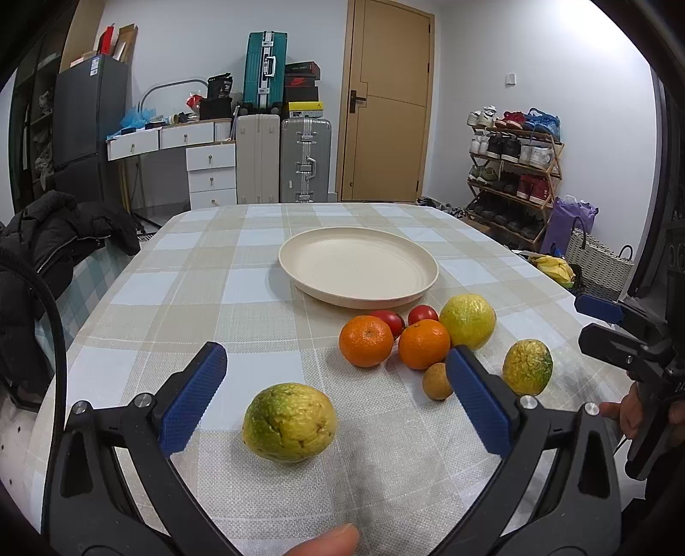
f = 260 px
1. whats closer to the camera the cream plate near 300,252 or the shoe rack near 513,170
The closer one is the cream plate.
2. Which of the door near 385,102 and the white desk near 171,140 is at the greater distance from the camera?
The door is further away.
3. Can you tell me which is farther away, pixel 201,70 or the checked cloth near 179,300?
That's pixel 201,70.
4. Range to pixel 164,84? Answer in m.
Close to 1.67 metres.
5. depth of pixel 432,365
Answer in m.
Maybe 0.21 metres.
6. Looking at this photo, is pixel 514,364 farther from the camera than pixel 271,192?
no
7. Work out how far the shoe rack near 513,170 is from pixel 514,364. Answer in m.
It comes to 2.04 metres.
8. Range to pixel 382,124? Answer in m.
Somewhere near 2.63 metres.
